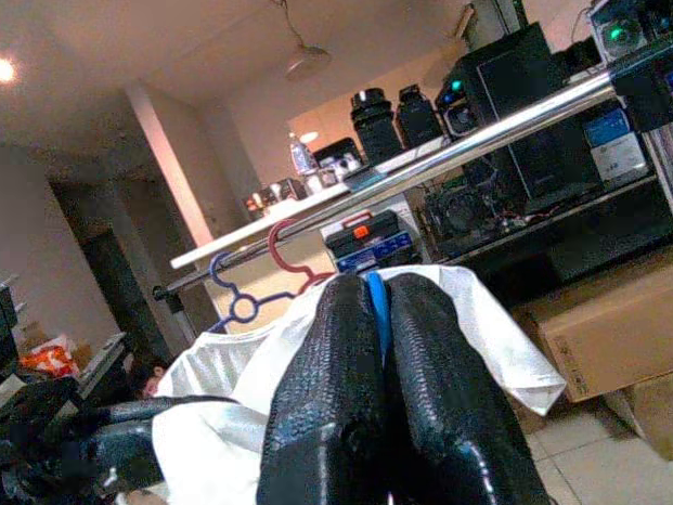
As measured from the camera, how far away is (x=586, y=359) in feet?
3.40

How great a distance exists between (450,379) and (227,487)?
0.14m

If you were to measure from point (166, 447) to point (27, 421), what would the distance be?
0.07 meters

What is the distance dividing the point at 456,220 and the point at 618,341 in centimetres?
49.6

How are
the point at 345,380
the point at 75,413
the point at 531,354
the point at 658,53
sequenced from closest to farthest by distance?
the point at 345,380 → the point at 75,413 → the point at 658,53 → the point at 531,354

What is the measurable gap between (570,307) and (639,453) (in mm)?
454

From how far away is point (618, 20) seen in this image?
3.931ft

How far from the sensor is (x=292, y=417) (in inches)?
2.38

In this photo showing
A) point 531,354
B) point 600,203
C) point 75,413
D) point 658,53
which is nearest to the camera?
point 75,413

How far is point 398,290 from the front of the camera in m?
0.08

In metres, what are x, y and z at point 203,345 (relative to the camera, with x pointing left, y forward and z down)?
(0.192, 0.628, 0.133)

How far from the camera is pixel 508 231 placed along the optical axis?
1039 millimetres

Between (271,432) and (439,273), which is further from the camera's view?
(439,273)

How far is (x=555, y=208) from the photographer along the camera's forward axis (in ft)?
3.31

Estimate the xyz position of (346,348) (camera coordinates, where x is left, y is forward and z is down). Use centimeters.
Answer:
(-0.2, 6.7, 1.5)

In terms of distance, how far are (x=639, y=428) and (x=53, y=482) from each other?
1306 millimetres

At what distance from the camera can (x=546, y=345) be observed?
106.8 cm

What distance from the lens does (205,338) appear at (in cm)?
63.6

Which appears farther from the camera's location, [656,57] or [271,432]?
[656,57]

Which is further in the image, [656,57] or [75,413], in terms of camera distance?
[656,57]

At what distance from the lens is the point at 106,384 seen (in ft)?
0.76

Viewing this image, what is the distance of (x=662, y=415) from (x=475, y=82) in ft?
2.98

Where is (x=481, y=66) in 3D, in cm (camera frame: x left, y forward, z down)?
(-33.1, 97.6, -42.3)
